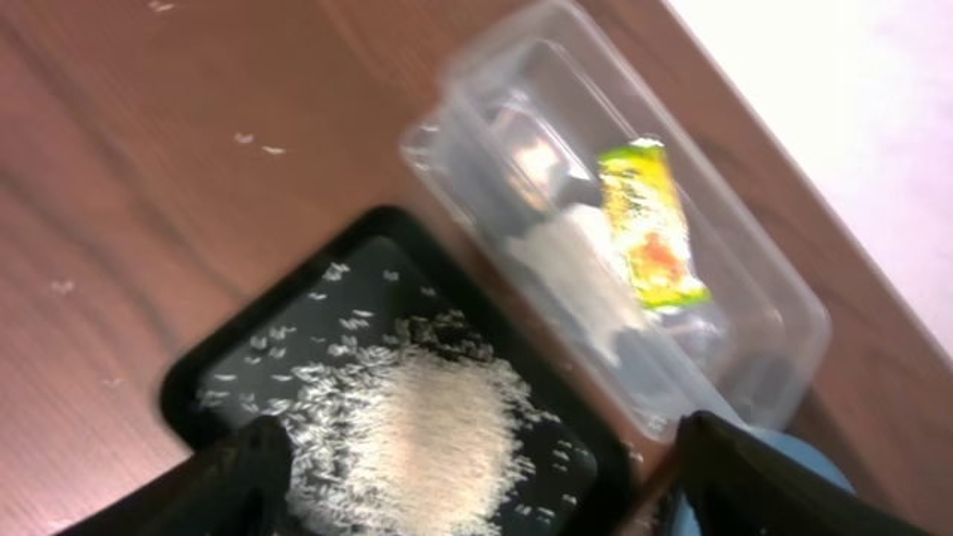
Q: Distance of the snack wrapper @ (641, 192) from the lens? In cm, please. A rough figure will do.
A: Roughly 37 centimeters.
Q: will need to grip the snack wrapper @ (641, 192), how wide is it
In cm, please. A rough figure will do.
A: Roughly 6 centimeters.
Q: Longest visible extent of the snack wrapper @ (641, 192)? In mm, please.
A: Roughly 132 millimeters.
